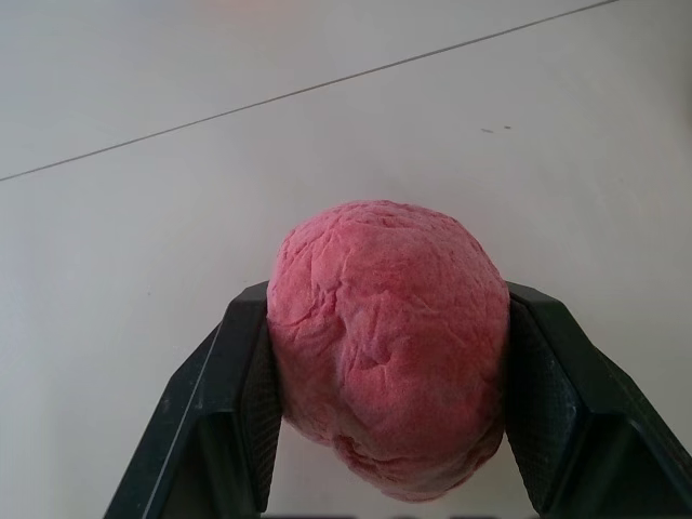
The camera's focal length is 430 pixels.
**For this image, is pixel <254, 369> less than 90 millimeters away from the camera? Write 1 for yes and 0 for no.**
1

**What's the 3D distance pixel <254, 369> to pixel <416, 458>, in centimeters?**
3.0 centimeters

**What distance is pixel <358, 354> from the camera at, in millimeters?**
69 millimeters

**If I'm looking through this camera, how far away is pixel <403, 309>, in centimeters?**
6.8 centimeters

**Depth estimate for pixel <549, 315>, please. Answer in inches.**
2.9 inches

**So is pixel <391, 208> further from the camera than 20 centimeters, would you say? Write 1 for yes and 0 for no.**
0

